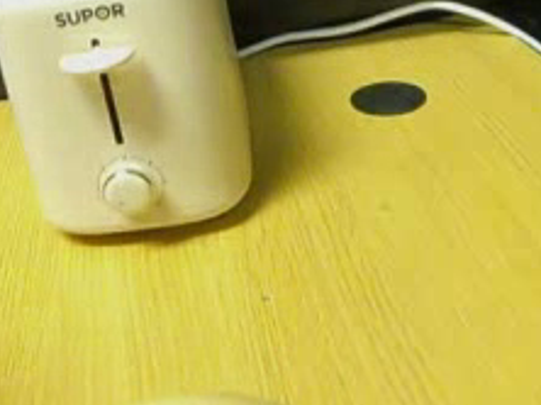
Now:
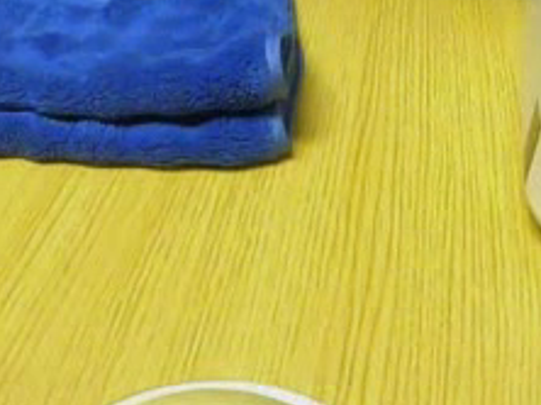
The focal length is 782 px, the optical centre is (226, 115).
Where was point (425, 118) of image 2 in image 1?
[2, 183]
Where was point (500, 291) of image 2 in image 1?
[30, 270]
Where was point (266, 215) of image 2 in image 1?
out of view
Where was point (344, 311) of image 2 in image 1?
out of view
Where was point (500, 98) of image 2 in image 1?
hidden
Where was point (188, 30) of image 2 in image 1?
out of view
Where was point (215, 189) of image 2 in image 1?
out of view
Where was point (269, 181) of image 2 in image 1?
out of view
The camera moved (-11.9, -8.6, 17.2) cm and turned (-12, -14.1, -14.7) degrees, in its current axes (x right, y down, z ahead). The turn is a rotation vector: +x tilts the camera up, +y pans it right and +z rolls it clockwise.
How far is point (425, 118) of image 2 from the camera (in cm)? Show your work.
Match in image 1: (2, 183)
Lens distortion: too large to triangulate
Depth ≈ 38.6 cm
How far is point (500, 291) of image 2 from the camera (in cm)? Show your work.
Match in image 1: (30, 270)
Lens distortion: too large to triangulate
Depth ≈ 28.2 cm
